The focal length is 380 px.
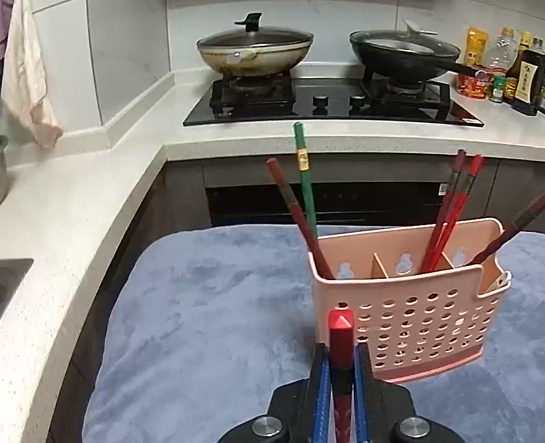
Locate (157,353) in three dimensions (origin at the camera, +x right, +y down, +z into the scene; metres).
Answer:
(-0.136, 0.146, 0.398)

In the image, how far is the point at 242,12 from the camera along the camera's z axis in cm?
115.2

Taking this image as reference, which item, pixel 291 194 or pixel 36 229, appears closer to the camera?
pixel 291 194

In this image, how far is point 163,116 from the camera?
0.970 m

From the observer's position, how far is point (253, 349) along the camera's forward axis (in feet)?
1.300

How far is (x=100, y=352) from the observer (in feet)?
1.548

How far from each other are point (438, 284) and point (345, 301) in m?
0.076

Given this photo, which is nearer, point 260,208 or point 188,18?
point 260,208

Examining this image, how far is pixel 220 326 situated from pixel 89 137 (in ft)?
1.944

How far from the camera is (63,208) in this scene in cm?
59.2

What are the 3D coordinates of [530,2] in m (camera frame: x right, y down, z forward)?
(0.941, -0.903, 1.027)

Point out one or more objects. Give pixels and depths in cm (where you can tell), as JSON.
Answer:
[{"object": "pink perforated utensil holder", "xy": [414, 317], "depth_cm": 29.2}, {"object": "red chopstick", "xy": [341, 384]}, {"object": "blue-grey cloth", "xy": [219, 323], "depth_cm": 43.3}]

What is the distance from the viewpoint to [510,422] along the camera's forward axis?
0.270 m

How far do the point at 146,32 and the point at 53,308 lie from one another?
2.926ft

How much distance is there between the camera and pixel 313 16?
3.786ft

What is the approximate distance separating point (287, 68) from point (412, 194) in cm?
47.2

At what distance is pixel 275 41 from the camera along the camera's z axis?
912mm

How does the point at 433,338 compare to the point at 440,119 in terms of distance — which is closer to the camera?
the point at 433,338
